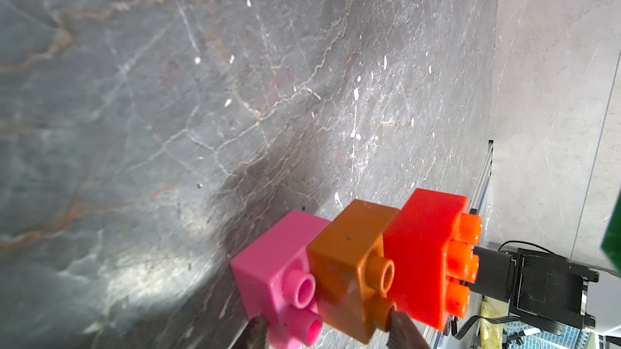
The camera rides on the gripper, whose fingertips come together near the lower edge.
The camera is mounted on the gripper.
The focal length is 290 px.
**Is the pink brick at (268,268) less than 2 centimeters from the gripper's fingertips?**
no

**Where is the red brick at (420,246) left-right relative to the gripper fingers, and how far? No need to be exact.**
3 centimeters to the right

